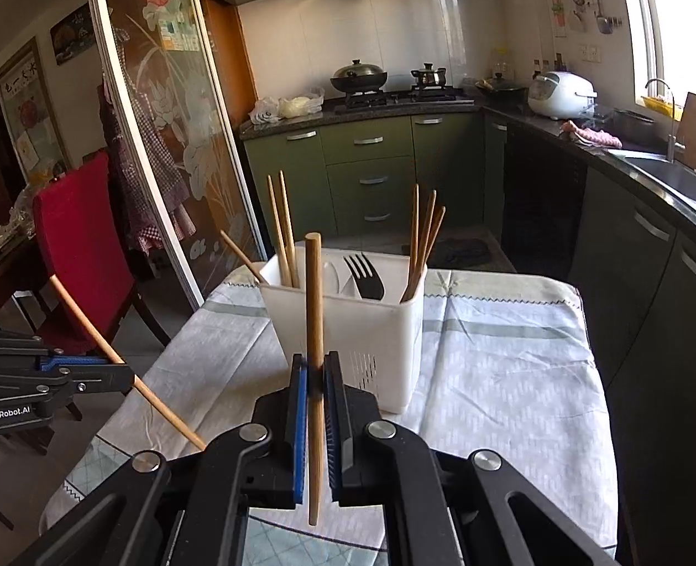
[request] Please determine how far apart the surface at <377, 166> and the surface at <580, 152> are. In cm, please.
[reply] The distance separating the surface at <377, 166> and the surface at <580, 152> is roughly 110 cm.
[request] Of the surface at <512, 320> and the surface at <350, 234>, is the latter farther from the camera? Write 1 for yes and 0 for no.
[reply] 1
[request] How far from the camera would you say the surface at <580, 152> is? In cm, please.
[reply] The surface at <580, 152> sits 82 cm from the camera.
